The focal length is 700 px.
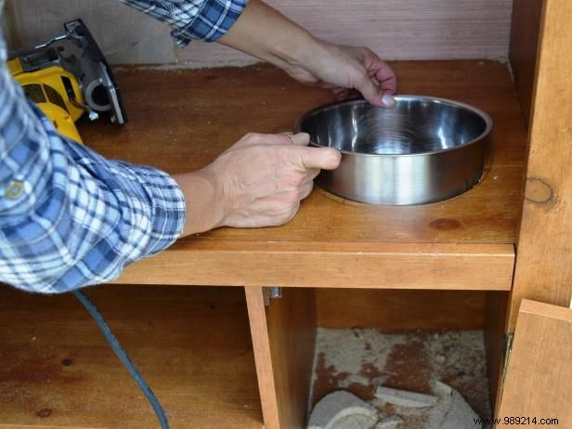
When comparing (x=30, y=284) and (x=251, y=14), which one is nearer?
(x=30, y=284)

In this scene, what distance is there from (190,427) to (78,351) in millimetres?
266

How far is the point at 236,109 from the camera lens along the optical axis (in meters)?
1.10

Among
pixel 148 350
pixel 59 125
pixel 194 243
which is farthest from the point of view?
pixel 148 350

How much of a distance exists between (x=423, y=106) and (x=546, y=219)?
359mm

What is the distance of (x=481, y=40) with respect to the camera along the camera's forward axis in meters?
1.22

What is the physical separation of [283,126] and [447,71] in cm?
34

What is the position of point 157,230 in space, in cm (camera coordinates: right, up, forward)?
(-12, -2, 68)

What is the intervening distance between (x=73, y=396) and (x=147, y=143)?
15.0 inches

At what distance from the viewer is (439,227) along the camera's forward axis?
2.51 ft

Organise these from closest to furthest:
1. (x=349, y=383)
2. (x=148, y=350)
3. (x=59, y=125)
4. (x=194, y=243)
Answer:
1. (x=194, y=243)
2. (x=59, y=125)
3. (x=148, y=350)
4. (x=349, y=383)

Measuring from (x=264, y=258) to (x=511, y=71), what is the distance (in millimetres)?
636

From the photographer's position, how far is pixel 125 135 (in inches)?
40.7

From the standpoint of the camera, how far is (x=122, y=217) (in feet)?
2.08

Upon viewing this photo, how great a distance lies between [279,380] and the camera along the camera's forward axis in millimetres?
947

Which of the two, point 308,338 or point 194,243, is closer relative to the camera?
point 194,243

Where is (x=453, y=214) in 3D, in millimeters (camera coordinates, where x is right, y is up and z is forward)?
(187, -1, 787)

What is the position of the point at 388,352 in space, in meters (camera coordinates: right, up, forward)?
(0.20, -0.26, 1.35)

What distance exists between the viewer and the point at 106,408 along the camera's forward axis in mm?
996

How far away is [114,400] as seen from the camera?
1009 millimetres

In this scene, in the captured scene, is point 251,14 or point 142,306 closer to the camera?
point 251,14

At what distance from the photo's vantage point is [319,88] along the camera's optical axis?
1.16 meters

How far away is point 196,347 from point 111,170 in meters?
0.51
